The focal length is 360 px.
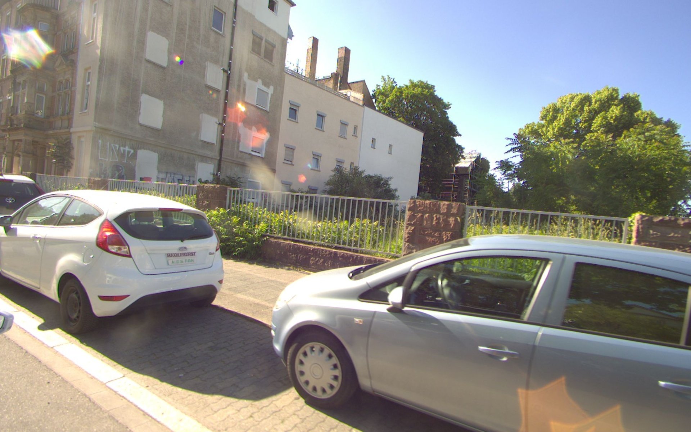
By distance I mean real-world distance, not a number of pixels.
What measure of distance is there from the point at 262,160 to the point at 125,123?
10.4m

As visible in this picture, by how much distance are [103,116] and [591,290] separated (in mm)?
23478

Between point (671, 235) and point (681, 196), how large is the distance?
898 cm

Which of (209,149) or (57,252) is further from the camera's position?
(209,149)

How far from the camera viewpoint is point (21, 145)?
1006 inches

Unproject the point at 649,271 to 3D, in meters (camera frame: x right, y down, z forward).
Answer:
(1.68, 0.24, 1.97)

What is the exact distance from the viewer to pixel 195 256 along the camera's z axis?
421 cm

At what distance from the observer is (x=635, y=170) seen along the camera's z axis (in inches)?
499

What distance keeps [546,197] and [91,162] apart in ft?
75.9

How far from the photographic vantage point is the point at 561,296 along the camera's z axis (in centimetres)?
211

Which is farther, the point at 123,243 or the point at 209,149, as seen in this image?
the point at 209,149

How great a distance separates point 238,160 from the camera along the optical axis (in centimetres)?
2700

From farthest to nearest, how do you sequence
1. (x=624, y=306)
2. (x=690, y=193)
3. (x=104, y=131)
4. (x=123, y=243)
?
1. (x=104, y=131)
2. (x=690, y=193)
3. (x=123, y=243)
4. (x=624, y=306)

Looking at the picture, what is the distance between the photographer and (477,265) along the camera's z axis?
245 cm

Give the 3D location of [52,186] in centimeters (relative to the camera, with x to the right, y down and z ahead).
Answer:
(-1294, -165, 1557)

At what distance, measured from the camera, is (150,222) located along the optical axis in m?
3.96

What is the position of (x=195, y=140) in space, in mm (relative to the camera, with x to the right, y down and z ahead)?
(-10203, -5536, 23895)

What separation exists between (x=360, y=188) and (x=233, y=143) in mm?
16173

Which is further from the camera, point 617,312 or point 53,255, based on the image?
point 53,255

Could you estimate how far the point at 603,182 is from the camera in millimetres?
14448

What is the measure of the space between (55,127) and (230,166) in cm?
1066

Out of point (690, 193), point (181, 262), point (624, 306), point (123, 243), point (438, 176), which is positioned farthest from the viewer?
point (438, 176)

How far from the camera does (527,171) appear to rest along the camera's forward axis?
17.1 meters
